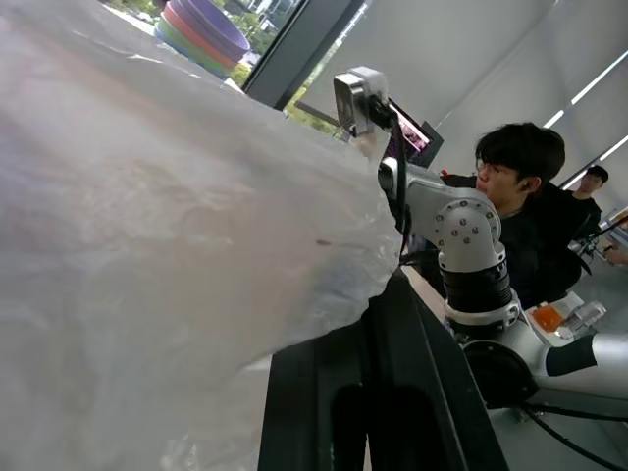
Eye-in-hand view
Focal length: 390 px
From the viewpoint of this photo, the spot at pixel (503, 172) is 97.8 cm away.
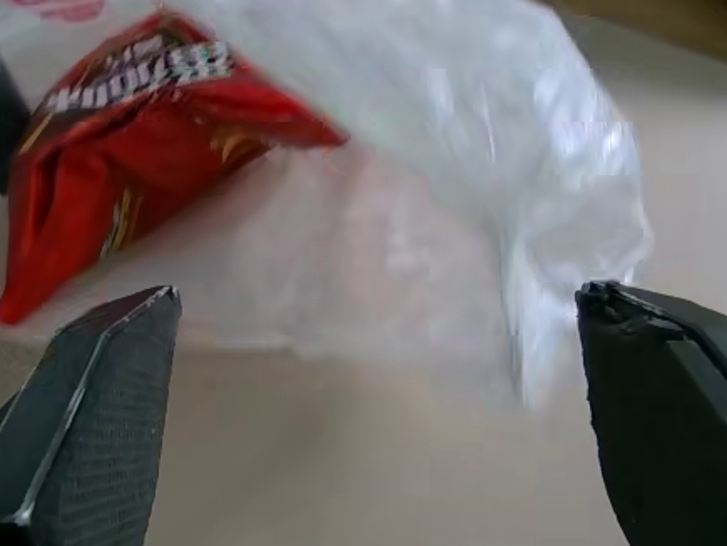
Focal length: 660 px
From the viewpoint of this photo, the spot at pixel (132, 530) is 7.6 cm away.
